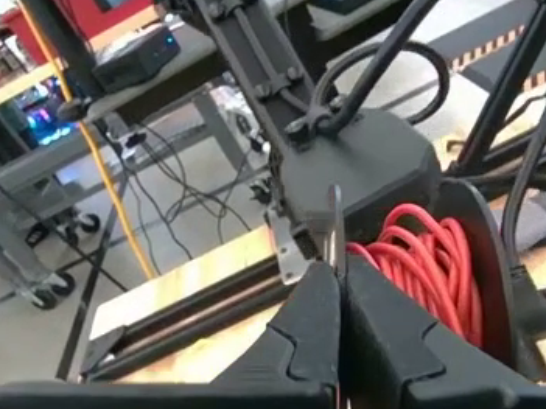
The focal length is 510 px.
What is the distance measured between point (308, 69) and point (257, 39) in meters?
0.653

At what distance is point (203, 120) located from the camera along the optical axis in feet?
7.469

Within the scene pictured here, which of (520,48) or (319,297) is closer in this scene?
(319,297)

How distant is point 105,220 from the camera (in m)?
3.094

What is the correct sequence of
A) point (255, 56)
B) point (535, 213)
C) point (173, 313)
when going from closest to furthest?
1. point (255, 56)
2. point (535, 213)
3. point (173, 313)

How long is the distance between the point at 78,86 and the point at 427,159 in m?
0.864

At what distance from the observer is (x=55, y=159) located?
7.332 ft

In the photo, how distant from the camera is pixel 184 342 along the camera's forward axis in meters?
0.650

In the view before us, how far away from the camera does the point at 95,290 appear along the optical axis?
2.495 m

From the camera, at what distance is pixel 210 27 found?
1.061ft

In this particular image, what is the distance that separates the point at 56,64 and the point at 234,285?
1.945ft

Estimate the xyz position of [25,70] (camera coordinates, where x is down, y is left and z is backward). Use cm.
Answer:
(-55.2, 101.7, -210.4)

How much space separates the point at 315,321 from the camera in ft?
0.246

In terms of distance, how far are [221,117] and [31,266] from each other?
123.2 cm

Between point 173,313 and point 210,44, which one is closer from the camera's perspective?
point 173,313

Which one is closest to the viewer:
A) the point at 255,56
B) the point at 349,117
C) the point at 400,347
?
the point at 400,347

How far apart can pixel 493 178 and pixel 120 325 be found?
1.740 ft

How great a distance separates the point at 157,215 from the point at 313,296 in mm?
2687

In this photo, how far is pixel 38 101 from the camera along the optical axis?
7.809 ft

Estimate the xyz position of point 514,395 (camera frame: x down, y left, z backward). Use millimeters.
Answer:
(15, -18, -38)

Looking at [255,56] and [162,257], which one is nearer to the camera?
[255,56]

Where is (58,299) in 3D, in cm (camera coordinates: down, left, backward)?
(47.7, 107.7, -258.5)

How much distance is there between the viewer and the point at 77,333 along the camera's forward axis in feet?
7.398
